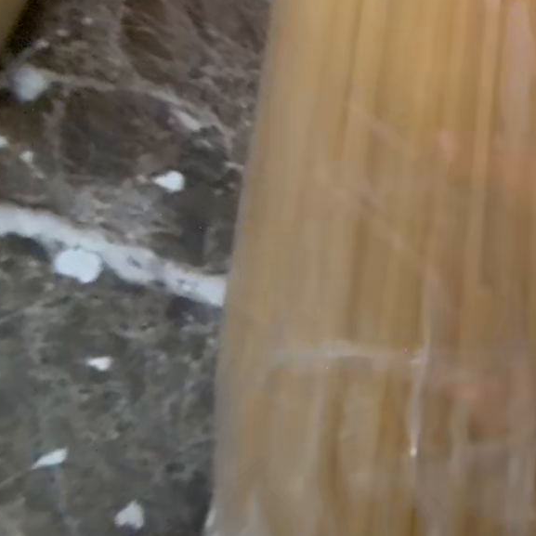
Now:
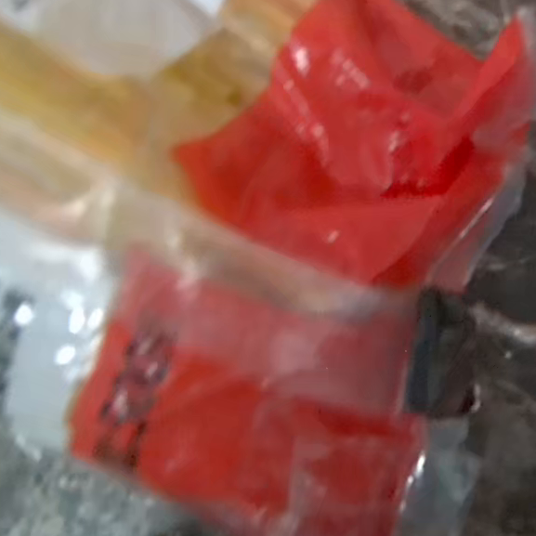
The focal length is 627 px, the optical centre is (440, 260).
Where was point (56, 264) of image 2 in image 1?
moved
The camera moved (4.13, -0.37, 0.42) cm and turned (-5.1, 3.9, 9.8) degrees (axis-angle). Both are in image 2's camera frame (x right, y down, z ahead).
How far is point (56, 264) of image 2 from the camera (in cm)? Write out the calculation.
In image 1: it moved, so can't triangulate
Depth ~ 7.2 cm
